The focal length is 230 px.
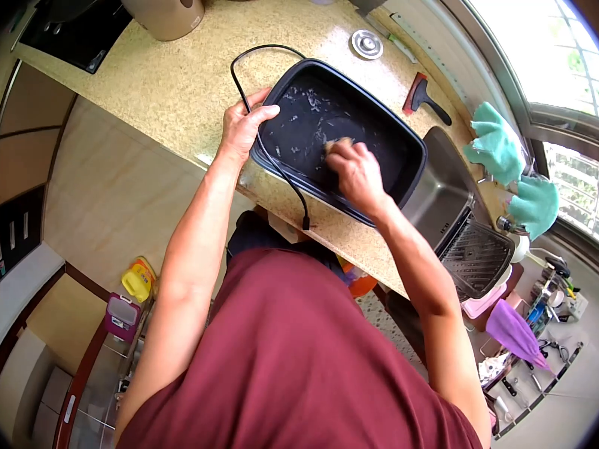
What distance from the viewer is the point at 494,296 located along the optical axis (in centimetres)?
65.1

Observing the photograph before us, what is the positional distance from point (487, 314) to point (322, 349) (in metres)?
0.92

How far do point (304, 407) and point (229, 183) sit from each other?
31.8 centimetres

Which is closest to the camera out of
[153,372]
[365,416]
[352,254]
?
[365,416]

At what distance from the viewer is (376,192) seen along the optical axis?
389 millimetres

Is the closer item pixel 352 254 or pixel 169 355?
pixel 169 355

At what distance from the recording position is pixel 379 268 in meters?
0.67

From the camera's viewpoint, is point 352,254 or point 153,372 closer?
point 153,372

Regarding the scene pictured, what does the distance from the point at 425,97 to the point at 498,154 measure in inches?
9.59

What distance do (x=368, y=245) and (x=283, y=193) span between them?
0.922 ft

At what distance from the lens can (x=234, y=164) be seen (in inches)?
13.87

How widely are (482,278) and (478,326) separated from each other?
16.32 inches

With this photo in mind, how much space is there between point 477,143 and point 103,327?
204.7 cm

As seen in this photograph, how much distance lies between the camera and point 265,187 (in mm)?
523

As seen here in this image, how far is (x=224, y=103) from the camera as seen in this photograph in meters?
0.43

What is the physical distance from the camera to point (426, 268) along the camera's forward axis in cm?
32.2

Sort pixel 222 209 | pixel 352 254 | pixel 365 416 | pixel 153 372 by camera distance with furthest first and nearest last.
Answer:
1. pixel 352 254
2. pixel 222 209
3. pixel 153 372
4. pixel 365 416

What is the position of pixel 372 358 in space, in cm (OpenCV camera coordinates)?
(8.2, 14.7, 21.6)

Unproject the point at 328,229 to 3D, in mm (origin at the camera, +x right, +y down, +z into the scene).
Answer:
(73, 14, 593)

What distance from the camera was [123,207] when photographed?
46.87 inches

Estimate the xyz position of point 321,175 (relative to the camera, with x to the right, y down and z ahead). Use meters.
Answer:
(0.045, -0.102, 0.478)

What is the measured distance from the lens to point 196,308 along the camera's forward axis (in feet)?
0.91
